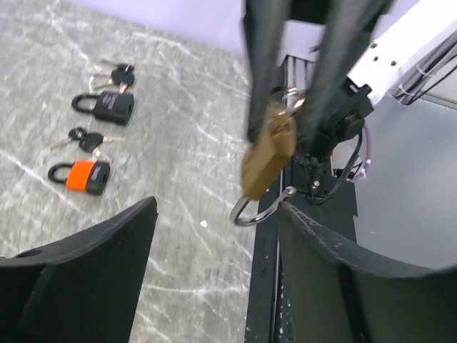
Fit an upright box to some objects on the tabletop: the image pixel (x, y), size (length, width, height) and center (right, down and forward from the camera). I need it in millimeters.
- black padlock: [111, 106], [88, 47, 27], [-194, -97, 432] mm

